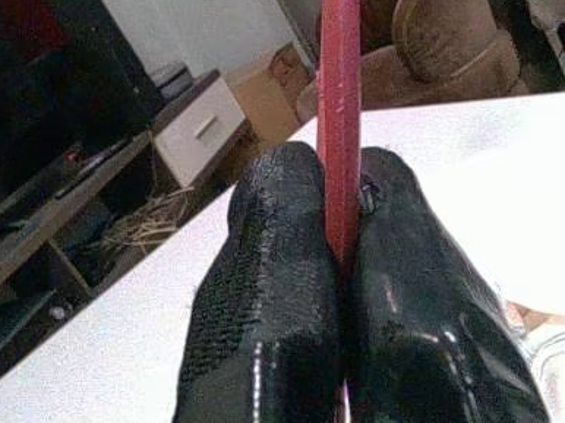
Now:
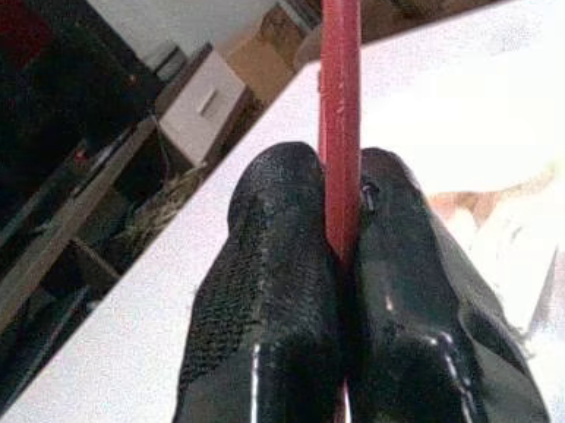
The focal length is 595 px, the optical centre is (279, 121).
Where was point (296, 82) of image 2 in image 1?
[296, 128]
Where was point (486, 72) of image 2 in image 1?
[493, 161]
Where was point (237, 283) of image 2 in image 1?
on the gripper
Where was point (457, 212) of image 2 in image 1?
hidden
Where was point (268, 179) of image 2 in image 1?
on the gripper
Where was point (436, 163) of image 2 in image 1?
hidden
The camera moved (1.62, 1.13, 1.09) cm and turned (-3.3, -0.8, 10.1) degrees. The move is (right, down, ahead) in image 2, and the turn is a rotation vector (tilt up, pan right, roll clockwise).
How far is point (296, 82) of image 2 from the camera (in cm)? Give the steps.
In image 1: (296, 128)
Lens distortion: small
Corrected for the turn = (296, 128) rotated by (3.3, 0.8, -10.1) degrees = (302, 90)
Shift in y = 90 - 82 = 8 px, too small to triangulate
Depth by eye ≈ 72.9 cm
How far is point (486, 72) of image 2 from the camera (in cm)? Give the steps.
In image 1: (493, 161)
Lens distortion: small
Corrected for the turn = (493, 161) rotated by (3.3, 0.8, -10.1) degrees = (503, 88)
Shift in x = 503 - 486 = 17 px
Pixels from centre = 503 - 279 = 224 px
Depth = (focal length * move right - pixels from centre * move ahead) / shift = (595 * 1.62 - 224 * 1.09) / 17 = (963.9 - 244.16) / 17 = 719.74 / 17 = 42.3 cm
